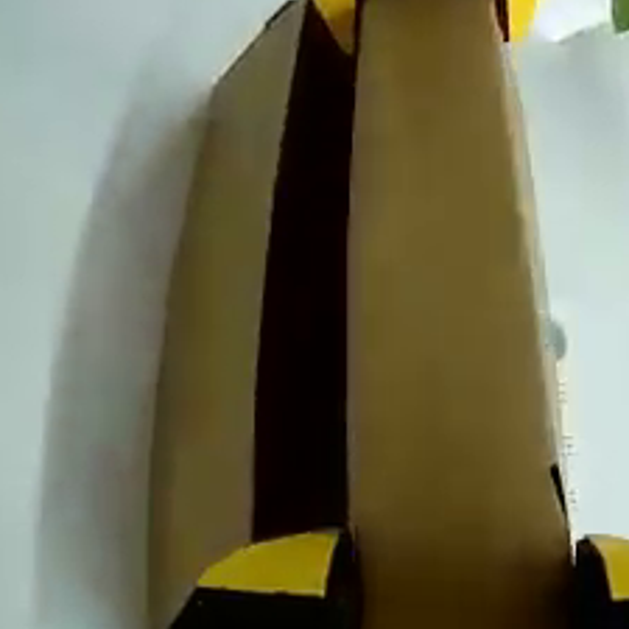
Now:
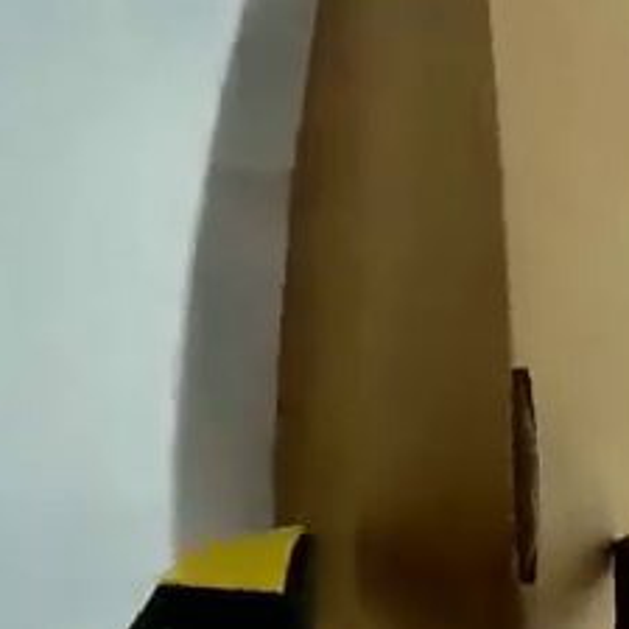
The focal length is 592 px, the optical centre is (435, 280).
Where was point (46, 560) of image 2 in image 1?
out of view
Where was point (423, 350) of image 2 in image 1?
[228, 460]
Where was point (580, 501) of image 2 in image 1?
hidden
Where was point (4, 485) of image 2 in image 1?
out of view
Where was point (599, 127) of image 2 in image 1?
hidden
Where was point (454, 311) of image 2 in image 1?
[244, 433]
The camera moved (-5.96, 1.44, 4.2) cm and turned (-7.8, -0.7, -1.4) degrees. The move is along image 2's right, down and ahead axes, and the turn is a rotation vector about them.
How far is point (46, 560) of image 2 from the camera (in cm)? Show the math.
Same point in image 1: out of view, so can't triangulate
Estimated depth ≈ 11.3 cm
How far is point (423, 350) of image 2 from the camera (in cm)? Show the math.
Same point in image 1: (228, 460)
Lens distortion: too large to triangulate
Estimated depth ≈ 13.2 cm
